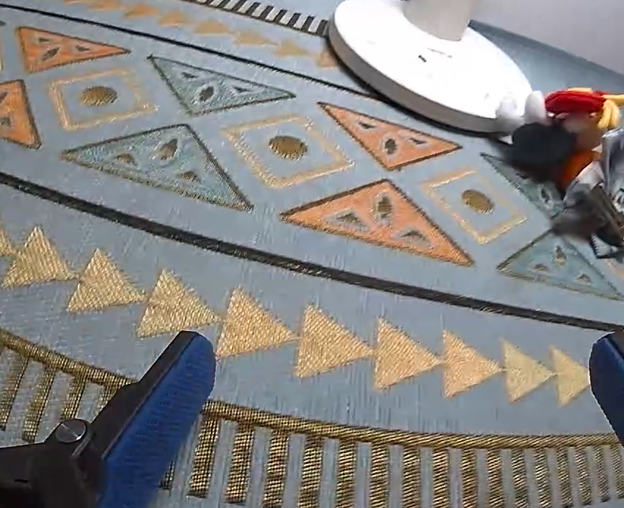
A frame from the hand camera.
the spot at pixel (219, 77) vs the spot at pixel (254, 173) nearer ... the spot at pixel (254, 173)
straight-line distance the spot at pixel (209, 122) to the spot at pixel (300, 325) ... 109 millimetres
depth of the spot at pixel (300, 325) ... 156 millimetres
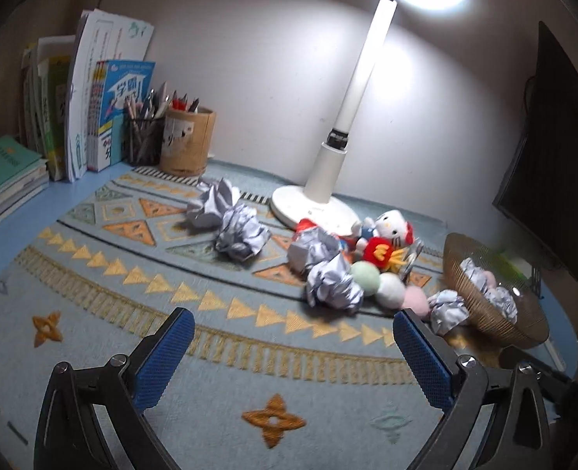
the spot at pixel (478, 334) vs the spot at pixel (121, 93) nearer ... the spot at pixel (478, 334)
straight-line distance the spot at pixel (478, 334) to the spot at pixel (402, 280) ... 176 millimetres
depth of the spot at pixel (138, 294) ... 182 millimetres
